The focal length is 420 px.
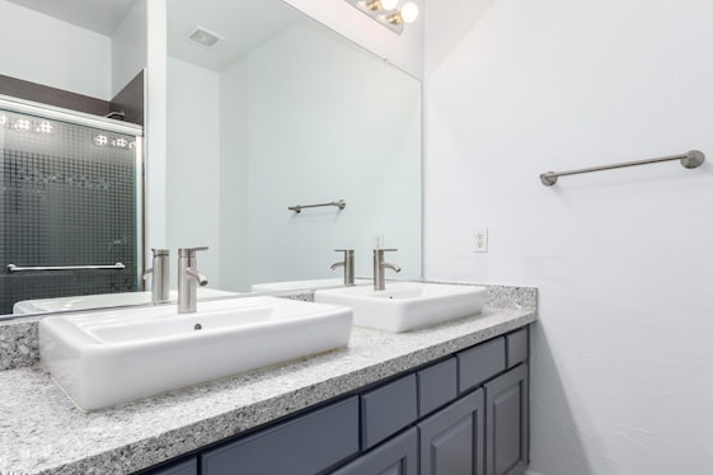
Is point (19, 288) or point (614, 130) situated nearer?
point (19, 288)

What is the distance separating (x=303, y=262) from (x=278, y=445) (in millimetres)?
933

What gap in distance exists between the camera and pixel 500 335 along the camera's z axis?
147 cm

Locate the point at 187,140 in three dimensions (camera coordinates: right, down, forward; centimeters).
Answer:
(-49, -28, 121)

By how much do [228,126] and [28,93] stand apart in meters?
0.53

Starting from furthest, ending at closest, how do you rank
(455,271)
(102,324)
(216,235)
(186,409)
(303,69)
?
(455,271)
(303,69)
(216,235)
(102,324)
(186,409)

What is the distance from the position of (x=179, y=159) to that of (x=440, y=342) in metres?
0.89

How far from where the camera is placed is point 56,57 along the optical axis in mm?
930

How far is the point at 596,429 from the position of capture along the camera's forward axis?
5.06 feet

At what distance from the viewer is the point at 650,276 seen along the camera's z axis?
4.66 feet

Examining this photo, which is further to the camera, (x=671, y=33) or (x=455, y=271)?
(x=455, y=271)

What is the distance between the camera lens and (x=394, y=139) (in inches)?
77.4

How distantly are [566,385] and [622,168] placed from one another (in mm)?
815

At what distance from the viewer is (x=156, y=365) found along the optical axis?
680 millimetres

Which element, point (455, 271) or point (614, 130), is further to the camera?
point (455, 271)

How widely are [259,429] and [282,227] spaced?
0.92 metres

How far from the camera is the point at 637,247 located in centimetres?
144

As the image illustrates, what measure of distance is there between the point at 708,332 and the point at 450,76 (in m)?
1.36

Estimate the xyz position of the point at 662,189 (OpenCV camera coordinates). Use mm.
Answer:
(996, -156, 1397)

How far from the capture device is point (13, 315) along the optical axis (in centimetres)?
88

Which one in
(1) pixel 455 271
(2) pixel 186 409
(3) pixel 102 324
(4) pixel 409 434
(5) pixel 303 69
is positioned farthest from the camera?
(1) pixel 455 271

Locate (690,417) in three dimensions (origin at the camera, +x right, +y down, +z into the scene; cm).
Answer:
(105, 56, 136)

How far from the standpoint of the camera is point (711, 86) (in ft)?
4.31
